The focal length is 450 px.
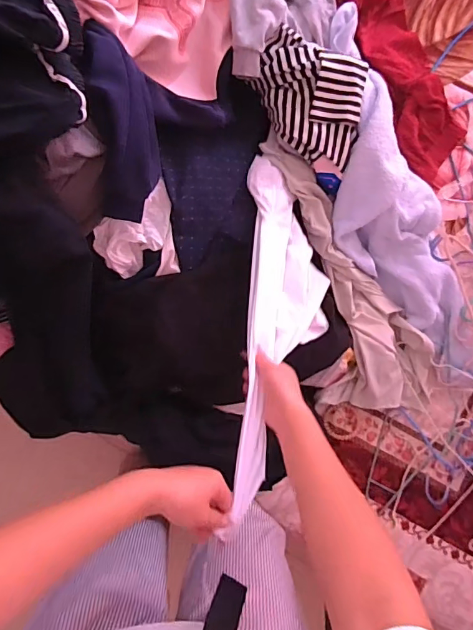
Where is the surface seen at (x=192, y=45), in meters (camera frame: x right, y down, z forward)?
(-0.076, -0.471, 0.729)

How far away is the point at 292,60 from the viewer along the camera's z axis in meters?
0.718

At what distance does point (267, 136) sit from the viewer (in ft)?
2.738

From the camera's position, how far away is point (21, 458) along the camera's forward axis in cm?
143.6

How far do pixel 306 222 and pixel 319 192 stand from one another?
61 millimetres

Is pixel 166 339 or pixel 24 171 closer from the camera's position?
pixel 24 171

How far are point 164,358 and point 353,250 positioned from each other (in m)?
0.406

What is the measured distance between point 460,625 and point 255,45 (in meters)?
1.126

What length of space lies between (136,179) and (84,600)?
55.8 centimetres

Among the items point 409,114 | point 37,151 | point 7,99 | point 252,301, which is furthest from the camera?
point 409,114

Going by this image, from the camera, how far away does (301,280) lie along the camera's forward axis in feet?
2.475

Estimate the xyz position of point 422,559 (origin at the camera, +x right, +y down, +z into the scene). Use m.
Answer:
(0.350, 0.451, 0.904)

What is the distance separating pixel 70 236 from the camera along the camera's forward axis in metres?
0.615

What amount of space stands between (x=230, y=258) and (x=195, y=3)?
431 millimetres

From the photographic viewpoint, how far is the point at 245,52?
0.707m

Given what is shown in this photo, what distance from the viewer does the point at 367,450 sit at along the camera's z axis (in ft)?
2.966

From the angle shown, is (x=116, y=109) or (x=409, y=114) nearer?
(x=116, y=109)

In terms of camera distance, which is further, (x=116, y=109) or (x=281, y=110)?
(x=281, y=110)

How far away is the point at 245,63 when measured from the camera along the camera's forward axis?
719 mm

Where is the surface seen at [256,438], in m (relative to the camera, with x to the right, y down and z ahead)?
(0.026, 0.157, 0.612)

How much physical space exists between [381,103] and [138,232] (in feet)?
1.648

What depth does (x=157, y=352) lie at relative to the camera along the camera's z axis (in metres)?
0.820

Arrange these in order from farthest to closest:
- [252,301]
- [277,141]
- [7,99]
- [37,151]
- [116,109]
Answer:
[277,141], [252,301], [116,109], [37,151], [7,99]
